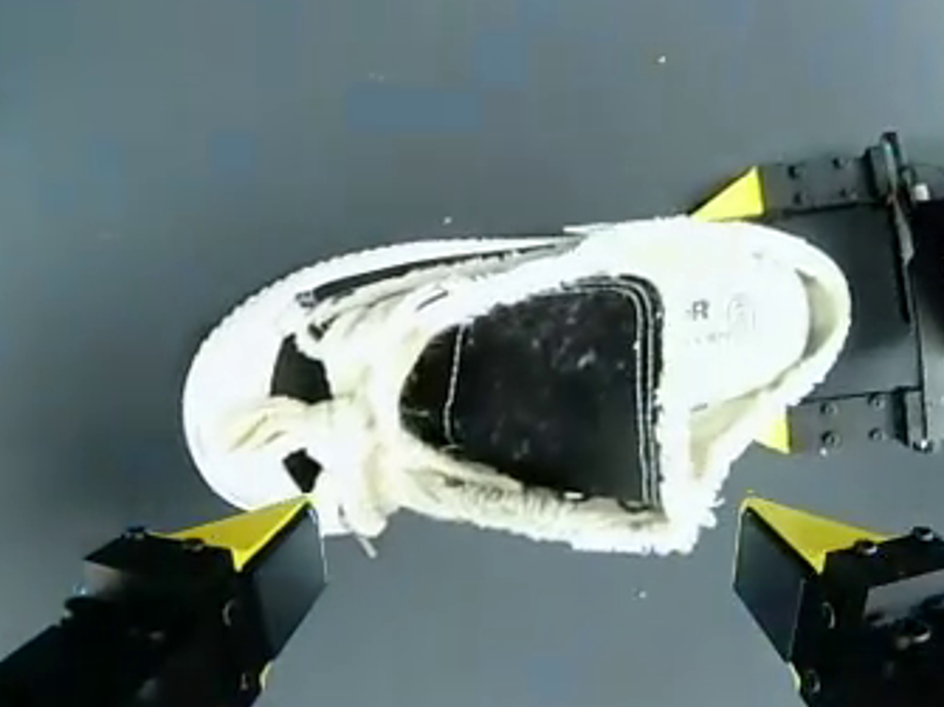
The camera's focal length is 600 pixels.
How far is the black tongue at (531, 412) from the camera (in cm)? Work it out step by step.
Actual size ≈ 5.1 cm
Edge pixels: (531, 297), (531, 488)
Size in the image = 488 - 297 = 191 px
Depth = focal length × actual size / size in the image = 600 × 5.1 / 191 = 16.0 cm
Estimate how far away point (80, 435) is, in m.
0.219
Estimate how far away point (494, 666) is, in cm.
24.4
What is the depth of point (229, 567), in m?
0.070
